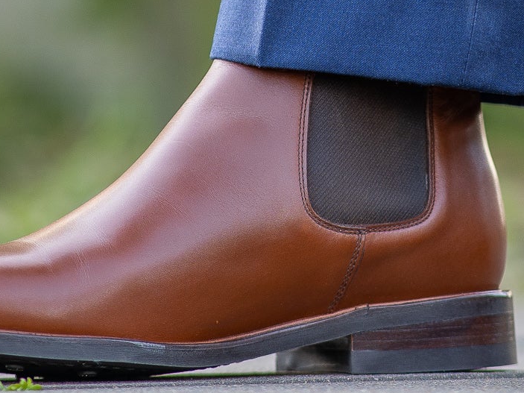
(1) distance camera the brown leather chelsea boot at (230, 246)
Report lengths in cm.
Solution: 142 centimeters
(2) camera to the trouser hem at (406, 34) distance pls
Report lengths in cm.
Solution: 141 centimeters
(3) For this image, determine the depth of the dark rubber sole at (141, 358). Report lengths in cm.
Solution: 140 centimeters
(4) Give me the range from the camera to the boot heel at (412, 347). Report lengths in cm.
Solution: 146 centimeters
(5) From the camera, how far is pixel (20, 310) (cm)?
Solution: 138 centimeters
